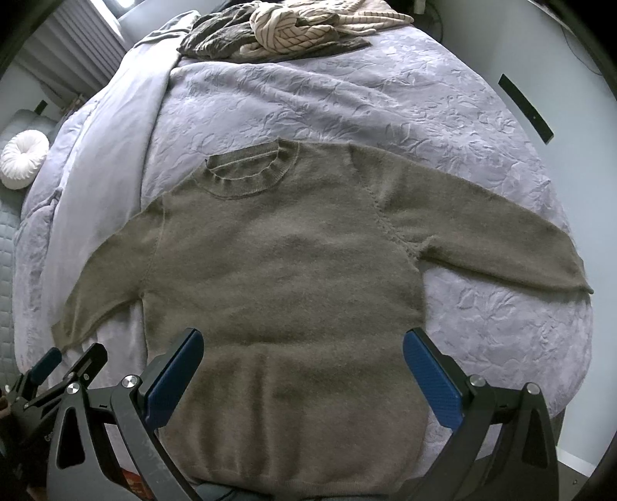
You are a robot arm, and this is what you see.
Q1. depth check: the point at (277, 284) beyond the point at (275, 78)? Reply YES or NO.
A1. NO

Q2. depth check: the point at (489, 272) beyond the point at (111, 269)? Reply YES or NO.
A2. NO

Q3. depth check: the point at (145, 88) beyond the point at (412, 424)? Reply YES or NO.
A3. YES

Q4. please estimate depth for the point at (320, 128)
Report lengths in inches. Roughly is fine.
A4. 14 inches

